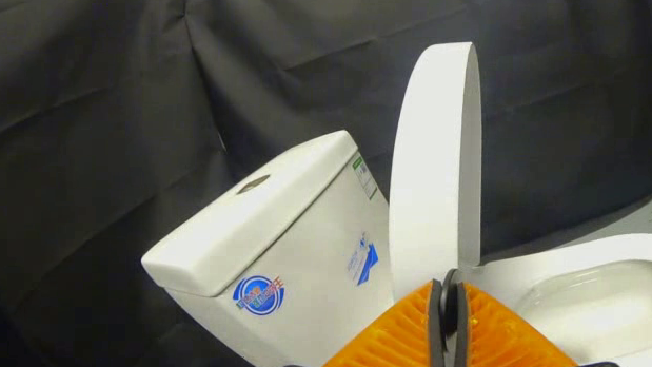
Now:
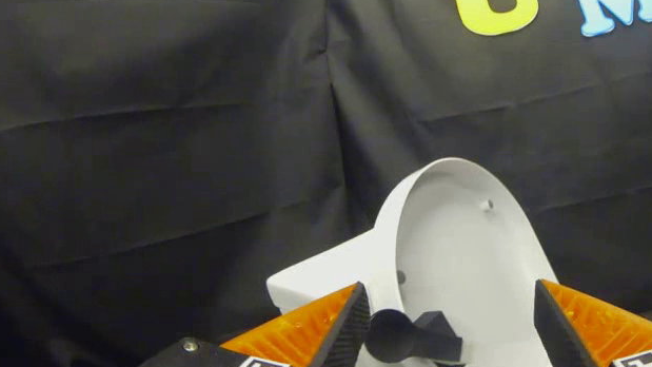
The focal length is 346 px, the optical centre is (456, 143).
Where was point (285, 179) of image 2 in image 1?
[164, 156]
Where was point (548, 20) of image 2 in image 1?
out of view
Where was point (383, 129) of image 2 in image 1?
[251, 83]
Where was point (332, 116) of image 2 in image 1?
[197, 81]
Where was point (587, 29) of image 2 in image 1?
out of view
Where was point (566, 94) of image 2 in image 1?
[429, 23]
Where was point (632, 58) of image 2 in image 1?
out of view
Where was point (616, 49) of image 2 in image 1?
out of view
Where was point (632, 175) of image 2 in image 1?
[508, 97]
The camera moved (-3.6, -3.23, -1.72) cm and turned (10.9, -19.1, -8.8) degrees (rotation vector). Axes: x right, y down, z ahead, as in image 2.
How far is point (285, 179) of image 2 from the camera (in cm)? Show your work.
In image 1: (164, 156)
Lens distortion: too large to triangulate
Estimated depth ≈ 93.6 cm
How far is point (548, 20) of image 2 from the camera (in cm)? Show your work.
In image 1: out of view, so can't triangulate
Estimated depth ≈ 111.0 cm
